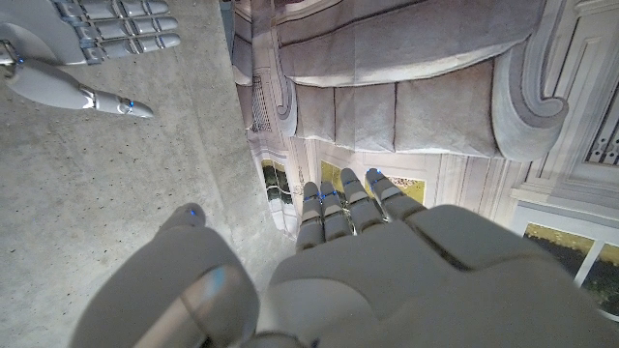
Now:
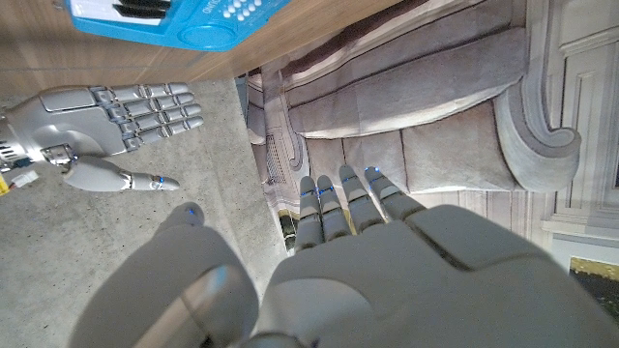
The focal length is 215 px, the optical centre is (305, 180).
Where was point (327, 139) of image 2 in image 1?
[318, 87]
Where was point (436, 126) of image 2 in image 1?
[433, 82]
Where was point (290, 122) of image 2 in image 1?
[280, 63]
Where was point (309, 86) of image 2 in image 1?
[304, 21]
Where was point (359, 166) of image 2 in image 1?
[349, 120]
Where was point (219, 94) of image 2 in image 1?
[200, 18]
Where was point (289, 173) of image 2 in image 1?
[275, 121]
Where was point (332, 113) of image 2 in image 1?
[326, 57]
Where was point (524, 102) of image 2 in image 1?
[525, 65]
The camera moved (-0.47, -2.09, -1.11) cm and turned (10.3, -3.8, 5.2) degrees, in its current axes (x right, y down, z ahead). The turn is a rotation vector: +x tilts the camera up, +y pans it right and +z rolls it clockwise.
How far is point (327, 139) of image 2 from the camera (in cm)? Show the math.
In image 1: (318, 87)
Lens distortion: small, but non-square pixels can throw off triangulation
Estimated depth ≈ 70.7 cm
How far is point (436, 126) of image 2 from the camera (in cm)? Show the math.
In image 1: (433, 82)
Lens distortion: small, but non-square pixels can throw off triangulation
Estimated depth ≈ 46.1 cm
